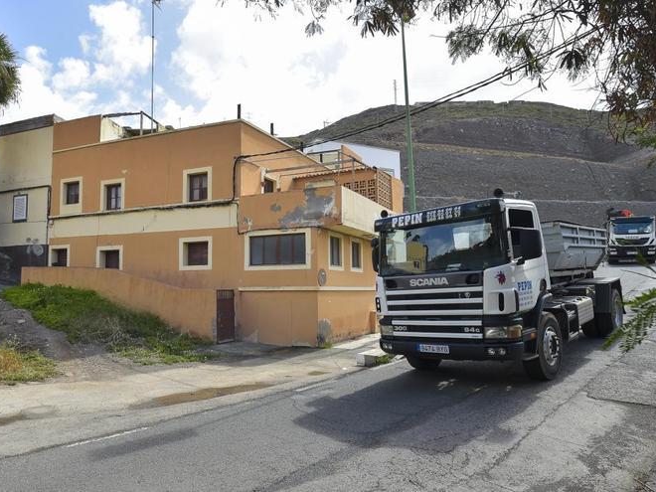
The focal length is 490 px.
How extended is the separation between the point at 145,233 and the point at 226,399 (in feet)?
38.8

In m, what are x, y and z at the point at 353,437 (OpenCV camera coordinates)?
(0.28, 2.14, 5.50)

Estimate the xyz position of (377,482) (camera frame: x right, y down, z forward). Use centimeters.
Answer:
(43, 205, 428)

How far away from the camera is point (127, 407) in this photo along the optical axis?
8046mm

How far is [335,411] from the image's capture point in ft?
21.9

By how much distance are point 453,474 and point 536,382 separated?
154 inches

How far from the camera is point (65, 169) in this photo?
800 inches

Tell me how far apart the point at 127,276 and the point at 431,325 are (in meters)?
12.6

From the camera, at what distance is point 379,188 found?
19.9 metres

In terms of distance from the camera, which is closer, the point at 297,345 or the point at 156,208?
the point at 297,345

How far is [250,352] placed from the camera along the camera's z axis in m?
14.3

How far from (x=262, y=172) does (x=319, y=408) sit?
12.6 meters

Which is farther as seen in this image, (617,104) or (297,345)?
(297,345)

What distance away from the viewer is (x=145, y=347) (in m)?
13.9

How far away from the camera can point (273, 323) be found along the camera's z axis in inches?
620

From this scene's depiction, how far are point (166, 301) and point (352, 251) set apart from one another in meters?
6.70

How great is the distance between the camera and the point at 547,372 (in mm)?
7656

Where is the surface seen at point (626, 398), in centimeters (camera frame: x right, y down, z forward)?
(410, 209, 685)

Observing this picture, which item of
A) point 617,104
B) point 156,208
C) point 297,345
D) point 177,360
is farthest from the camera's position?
point 156,208

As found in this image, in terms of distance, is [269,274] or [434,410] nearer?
[434,410]

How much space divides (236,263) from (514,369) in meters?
10.1

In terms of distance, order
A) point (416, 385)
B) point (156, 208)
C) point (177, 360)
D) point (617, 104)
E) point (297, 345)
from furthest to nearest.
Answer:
point (156, 208) > point (297, 345) > point (177, 360) > point (416, 385) > point (617, 104)

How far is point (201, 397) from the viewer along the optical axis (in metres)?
8.60
